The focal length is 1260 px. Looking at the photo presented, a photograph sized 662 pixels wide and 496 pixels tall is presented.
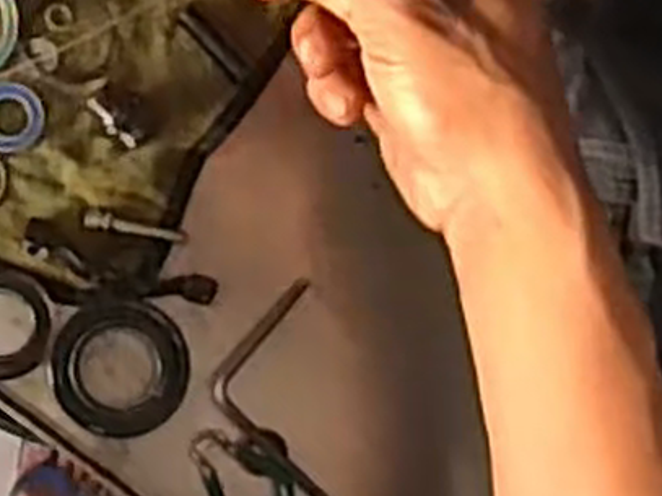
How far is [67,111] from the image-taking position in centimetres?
55.1

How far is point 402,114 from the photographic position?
0.447 meters

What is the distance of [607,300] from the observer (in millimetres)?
438

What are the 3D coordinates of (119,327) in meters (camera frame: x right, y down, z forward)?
(-0.093, 0.035, 0.550)

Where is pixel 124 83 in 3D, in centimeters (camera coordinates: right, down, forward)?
(-9.2, -7.3, 56.2)

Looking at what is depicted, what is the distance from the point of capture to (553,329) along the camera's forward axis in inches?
17.46

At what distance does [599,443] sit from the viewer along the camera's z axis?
1.443 feet

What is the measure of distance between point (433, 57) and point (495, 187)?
4.8cm

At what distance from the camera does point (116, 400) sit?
1.804 ft

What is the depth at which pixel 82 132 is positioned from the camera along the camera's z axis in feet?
1.814

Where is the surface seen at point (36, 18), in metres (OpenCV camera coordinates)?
(-0.128, -0.100, 0.549)

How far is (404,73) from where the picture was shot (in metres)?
0.439

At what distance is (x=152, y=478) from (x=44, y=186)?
0.138 metres

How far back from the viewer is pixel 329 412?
1.918ft
